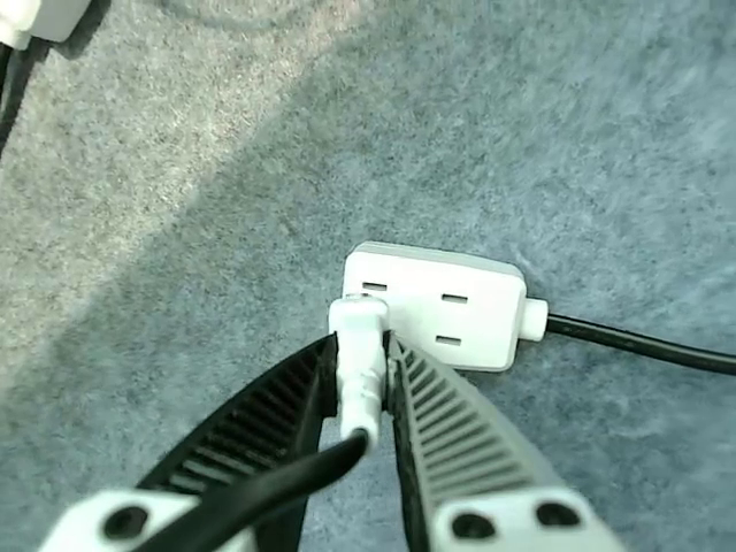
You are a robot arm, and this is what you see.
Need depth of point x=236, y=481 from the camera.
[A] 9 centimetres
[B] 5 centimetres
A
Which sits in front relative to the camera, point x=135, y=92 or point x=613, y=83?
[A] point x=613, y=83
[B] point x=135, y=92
A
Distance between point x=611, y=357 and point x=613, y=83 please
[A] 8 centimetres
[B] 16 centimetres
A
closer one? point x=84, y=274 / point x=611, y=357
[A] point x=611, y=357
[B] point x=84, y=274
A
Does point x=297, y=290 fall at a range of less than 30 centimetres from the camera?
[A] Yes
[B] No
A
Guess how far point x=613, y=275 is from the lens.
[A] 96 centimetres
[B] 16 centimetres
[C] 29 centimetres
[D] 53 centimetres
B
